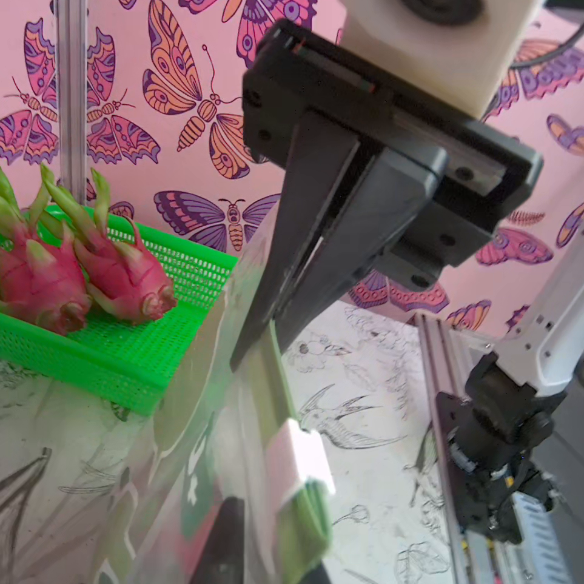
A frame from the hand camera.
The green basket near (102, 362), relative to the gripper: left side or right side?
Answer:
Left for the green basket near (102, 362).
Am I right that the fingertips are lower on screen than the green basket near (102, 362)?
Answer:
Yes.
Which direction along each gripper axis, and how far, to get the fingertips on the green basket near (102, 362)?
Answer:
It's 15.8 cm left, 15.3 cm down and 26.6 cm forward in the gripper's frame.
